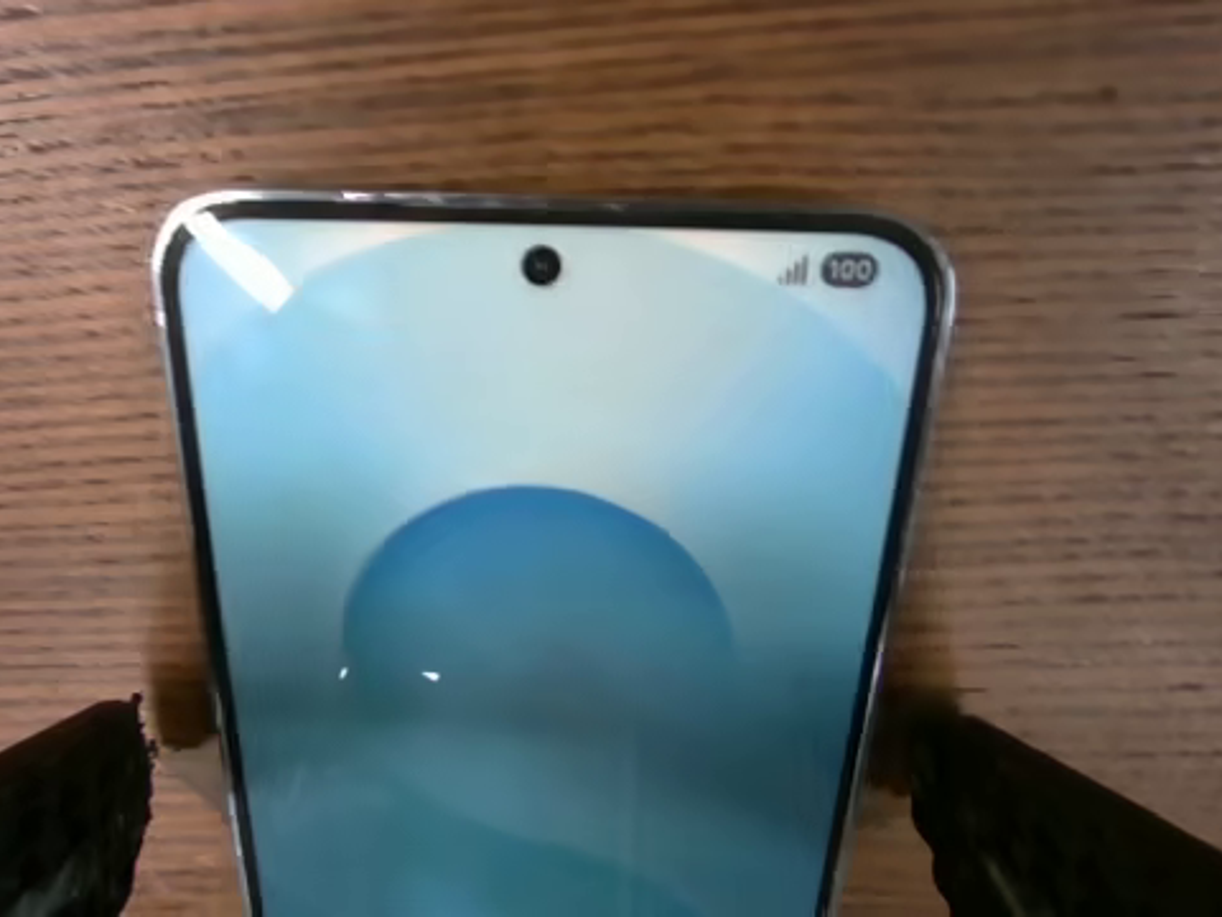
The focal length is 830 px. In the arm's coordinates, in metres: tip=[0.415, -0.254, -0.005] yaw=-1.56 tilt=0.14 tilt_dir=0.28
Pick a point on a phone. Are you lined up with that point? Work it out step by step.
Phone: pixel (546, 587)
Going straight down, the gripper lands at: (540, 749)
Gap right in the image ≈ 0.000 m
Gap up in the image ≈ 0.021 m
Image right, in the arm's axes = (cos(yaw), sin(yaw)) = (cos(-1.56), sin(-1.56)) = (0.011, -1.000)
Image up, in the arm's axes = (-sin(yaw), cos(yaw)) = (1.000, 0.011)
Move = gap right · image right + gap up · image up = 0.000 · (0.011, -1.000) + 0.021 · (1.000, 0.011) = (0.021, 0.000) m
Goal = tip + move = (0.415, -0.254) + (0.021, 0.000) = (0.436, -0.254) m
Distance to move = √(0.021² + 0.000²) = 0.021 m
Lined up (within 0.02 m)? 0.021 ≥ 0.02, so no
